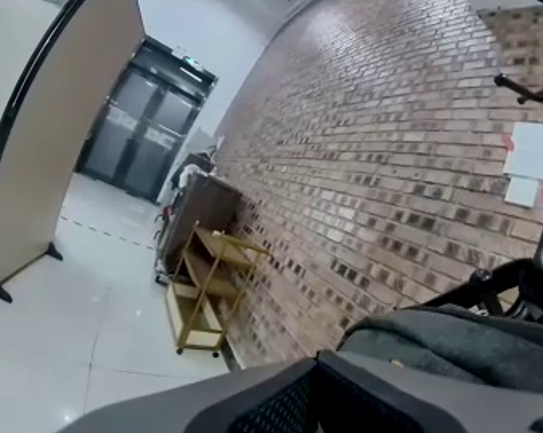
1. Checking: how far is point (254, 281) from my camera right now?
1.47 m
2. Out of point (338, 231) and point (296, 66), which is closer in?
Point (338, 231)
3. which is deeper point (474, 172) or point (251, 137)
Point (251, 137)
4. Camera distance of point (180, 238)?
1.82 m
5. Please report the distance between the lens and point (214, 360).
1.36 m
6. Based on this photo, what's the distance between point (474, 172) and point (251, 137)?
2.35 m
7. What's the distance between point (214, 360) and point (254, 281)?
0.56 m
